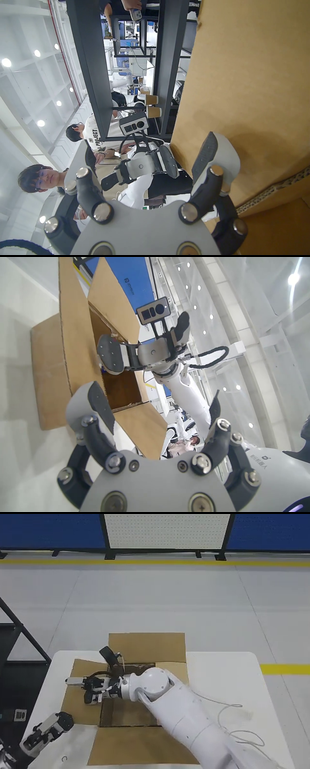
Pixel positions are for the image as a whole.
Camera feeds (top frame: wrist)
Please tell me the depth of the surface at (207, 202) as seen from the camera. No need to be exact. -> 6 centimeters.
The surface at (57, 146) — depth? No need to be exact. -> 397 centimeters.
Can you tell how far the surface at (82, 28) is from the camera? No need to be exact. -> 36 centimeters.
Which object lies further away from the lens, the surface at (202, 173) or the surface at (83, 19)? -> The surface at (83, 19).
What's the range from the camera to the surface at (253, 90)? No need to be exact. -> 9 centimeters.
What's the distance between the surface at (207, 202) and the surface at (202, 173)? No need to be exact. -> 2 centimeters.
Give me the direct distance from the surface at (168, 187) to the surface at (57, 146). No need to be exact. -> 457 centimeters.
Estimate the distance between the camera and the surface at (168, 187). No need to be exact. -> 78 centimeters.
